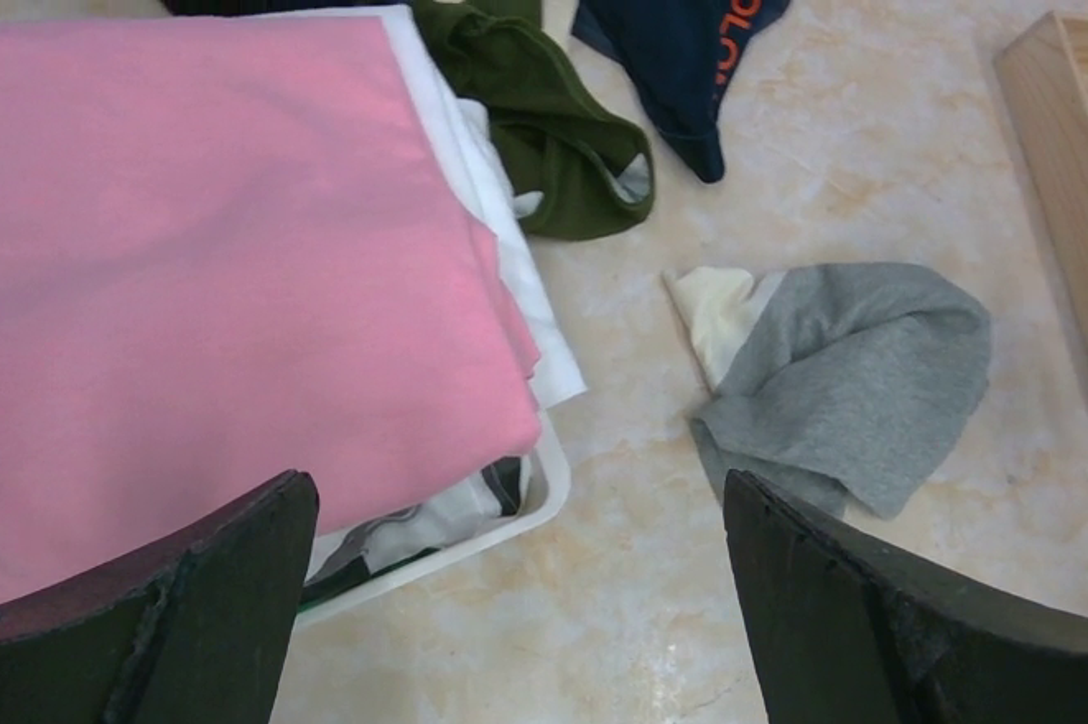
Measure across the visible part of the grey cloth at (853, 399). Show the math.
True size: about 12.4 cm
Endpoints: (751, 334), (943, 457)
Size in pixels = sqrt((943 - 751)^2 + (457 - 334)^2) = 228 px
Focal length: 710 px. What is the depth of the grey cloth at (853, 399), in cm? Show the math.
Distance = focal length * true size / size in pixels = 710 * 12.4 / 228 = 38.6 cm
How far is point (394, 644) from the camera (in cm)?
33.1
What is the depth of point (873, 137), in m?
0.486
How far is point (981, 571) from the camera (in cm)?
40.4
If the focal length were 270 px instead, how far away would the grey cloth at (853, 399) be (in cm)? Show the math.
Distance = focal length * true size / size in pixels = 270 * 12.4 / 228 = 14.7 cm
